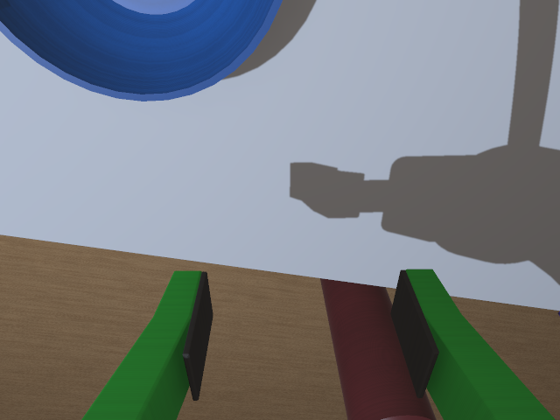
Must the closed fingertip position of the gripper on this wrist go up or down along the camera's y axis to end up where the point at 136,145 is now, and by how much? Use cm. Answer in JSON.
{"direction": "up", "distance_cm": 6.7}

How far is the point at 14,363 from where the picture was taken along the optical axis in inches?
68.17

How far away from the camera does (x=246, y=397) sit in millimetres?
1984

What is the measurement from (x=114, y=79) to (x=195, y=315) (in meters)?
0.11

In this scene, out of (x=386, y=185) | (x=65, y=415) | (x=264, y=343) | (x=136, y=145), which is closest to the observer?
(x=136, y=145)

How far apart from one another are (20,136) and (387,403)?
37.9 cm

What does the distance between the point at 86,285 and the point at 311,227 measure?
1481 mm

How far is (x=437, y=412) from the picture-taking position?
2169 millimetres

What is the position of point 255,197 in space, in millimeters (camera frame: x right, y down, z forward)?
(-16, -8, 241)

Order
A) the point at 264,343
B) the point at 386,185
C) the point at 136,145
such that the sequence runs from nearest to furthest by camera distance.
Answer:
the point at 136,145 < the point at 386,185 < the point at 264,343

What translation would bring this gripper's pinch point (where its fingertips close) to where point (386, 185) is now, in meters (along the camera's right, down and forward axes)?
(0.059, -0.045, 0.102)

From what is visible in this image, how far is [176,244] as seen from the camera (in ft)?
0.85

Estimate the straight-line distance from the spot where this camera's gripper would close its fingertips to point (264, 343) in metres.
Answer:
1.71

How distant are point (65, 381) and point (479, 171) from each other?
2.13 meters

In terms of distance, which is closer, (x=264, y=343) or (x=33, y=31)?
(x=33, y=31)

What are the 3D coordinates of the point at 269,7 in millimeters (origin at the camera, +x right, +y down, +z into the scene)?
(-4, -77, 146)

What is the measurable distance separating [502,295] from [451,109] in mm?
172

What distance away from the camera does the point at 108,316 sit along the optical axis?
5.220 ft

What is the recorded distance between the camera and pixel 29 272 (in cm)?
143.6

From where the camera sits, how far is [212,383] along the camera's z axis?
1898mm

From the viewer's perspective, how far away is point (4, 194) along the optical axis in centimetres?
23.1

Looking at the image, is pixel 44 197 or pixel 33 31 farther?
pixel 44 197

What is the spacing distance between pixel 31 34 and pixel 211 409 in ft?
7.25

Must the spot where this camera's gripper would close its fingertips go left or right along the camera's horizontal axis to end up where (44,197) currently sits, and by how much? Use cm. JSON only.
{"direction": "left", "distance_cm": 15.2}

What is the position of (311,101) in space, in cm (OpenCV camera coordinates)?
(1.7, -5.9, 20.9)

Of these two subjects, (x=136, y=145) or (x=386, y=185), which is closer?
(x=136, y=145)

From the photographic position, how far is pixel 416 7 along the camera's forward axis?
185mm
